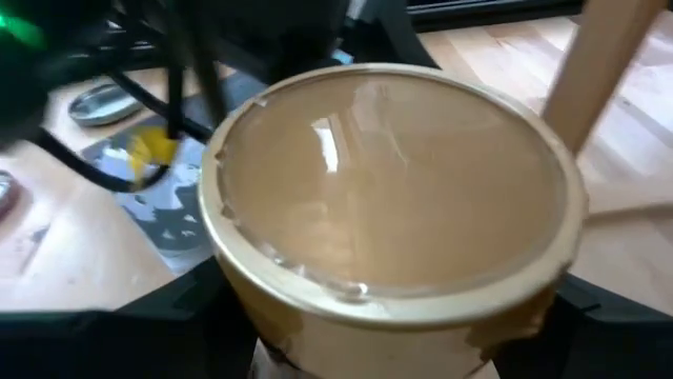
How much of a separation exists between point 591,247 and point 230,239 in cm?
18.0

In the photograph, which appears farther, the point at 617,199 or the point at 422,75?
the point at 617,199

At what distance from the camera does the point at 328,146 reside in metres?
0.084

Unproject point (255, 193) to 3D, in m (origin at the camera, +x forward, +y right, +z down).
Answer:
(0.072, -0.017, 0.001)

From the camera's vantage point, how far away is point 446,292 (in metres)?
0.055

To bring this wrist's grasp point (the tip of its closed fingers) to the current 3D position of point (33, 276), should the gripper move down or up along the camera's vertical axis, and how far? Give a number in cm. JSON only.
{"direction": "down", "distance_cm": 2.8}

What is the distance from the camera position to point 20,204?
220 millimetres

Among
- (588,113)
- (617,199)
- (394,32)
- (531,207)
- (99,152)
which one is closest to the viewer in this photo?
(531,207)

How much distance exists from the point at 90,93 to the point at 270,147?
1.058ft

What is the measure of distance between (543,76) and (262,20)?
250 millimetres

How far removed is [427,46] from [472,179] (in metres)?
0.292

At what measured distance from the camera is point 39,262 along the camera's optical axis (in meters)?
0.186

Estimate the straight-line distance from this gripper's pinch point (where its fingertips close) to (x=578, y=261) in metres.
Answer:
0.119

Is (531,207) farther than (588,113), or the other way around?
(588,113)

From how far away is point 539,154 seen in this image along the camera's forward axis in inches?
3.02

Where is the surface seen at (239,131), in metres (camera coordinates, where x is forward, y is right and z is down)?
(0.081, -0.023, -0.014)

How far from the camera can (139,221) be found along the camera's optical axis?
19.0 centimetres

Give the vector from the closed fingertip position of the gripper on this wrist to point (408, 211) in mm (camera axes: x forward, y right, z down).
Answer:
(-34, 5, -14)

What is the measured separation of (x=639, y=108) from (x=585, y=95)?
0.173m

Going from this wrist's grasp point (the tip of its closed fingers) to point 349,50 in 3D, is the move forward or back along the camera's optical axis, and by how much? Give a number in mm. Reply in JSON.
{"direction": "forward", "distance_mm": 42}

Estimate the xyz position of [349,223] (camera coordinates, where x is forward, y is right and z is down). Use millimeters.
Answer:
(73, 3, 7)

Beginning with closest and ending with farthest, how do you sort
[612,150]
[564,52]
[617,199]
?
[617,199], [612,150], [564,52]

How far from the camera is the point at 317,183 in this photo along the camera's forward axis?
78 mm

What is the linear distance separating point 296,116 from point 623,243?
17.7 cm

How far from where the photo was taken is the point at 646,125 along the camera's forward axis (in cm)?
22.8

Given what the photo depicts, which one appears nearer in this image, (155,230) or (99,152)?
(155,230)

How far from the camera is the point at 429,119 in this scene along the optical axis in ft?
0.290
